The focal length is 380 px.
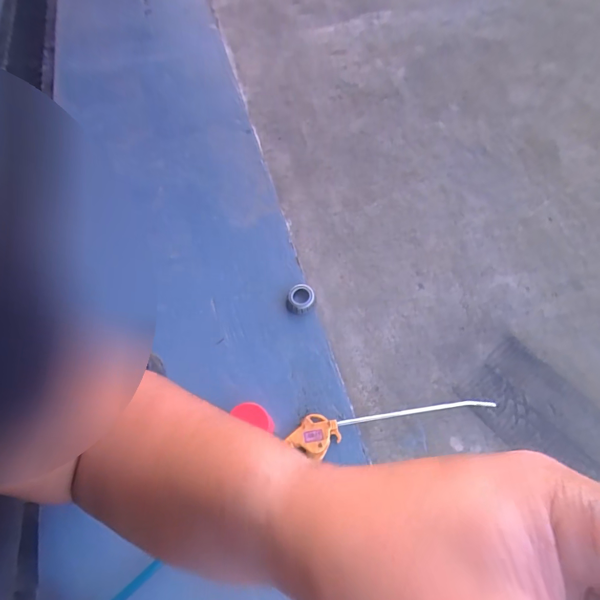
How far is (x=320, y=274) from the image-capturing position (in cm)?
72.8

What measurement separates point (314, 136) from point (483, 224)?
442mm

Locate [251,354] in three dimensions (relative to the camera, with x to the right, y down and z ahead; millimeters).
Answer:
(-84, 95, 654)

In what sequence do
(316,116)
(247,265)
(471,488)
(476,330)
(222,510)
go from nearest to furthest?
(471,488) < (222,510) < (476,330) < (247,265) < (316,116)

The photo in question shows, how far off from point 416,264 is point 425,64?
2.181 ft

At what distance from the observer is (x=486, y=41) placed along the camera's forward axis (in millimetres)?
1040

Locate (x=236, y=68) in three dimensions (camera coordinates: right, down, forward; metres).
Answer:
(-0.190, -0.695, 1.131)

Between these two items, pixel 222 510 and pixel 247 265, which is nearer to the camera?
pixel 222 510

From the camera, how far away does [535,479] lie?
113 mm

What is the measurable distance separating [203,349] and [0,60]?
122.1 cm

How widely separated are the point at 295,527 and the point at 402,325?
1.866 ft

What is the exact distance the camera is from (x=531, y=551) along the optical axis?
0.10 meters

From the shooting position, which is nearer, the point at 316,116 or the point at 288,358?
the point at 288,358

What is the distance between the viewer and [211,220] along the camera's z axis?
794 millimetres

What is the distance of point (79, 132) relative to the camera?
3.280 ft

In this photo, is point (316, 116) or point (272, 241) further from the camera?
point (316, 116)

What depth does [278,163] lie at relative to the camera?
2.954ft

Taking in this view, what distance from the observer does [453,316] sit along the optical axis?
65.8 centimetres

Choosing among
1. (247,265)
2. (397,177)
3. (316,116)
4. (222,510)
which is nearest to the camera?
(222,510)

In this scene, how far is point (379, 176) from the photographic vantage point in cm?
83.9

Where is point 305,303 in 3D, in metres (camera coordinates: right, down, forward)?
(0.010, 0.006, 0.670)

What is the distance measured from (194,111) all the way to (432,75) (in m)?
0.65

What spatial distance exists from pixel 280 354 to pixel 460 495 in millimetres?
544
